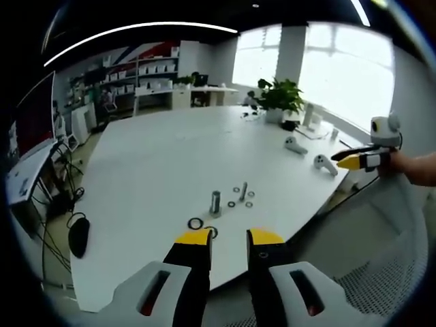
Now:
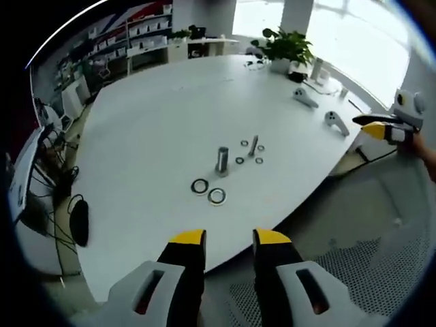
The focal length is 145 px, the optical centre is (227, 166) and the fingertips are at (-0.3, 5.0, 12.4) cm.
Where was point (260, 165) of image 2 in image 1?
[250, 209]
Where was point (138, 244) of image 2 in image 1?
[134, 265]
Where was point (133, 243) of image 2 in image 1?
[128, 263]
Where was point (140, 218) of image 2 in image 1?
[138, 244]
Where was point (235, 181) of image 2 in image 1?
[227, 221]
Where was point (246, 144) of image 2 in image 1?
[238, 190]
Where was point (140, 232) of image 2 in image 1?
[137, 255]
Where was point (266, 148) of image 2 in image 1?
[256, 194]
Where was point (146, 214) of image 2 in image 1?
[144, 241]
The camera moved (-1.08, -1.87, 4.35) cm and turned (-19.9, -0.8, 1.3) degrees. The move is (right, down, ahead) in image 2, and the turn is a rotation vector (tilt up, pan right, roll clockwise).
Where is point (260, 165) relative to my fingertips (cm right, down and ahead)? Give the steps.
In image 1: (250, 209)
Lens distortion: small
With the camera's turn undone = (250, 209) rotated by (19.9, 0.8, -1.3) degrees = (252, 157)
Shift in x = 252 - 260 = -8 px, too small to triangulate
Estimated depth ≈ 32.2 cm
Right of the camera ≈ 7.5 cm
Down from the camera ≈ -0.1 cm
From the fingertips = (right, down, depth) - fingertips = (7.5, -0.1, 32.2) - (-0.3, 5.0, 12.4) = (7.8, -5.1, 19.8) cm
Would the fingertips close on that exact spot? no
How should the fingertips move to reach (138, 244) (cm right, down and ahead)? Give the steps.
In image 1: (134, 265)
Lens distortion: too large to triangulate
Estimated depth ≈ 20.1 cm
Right of the camera ≈ -16.4 cm
Down from the camera ≈ 14.4 cm
From the fingertips = (right, down, depth) - fingertips = (-16.4, 14.4, 20.1) - (-0.3, 5.0, 12.4) = (-16.1, 9.4, 7.7) cm
Would the fingertips close on that exact spot? no
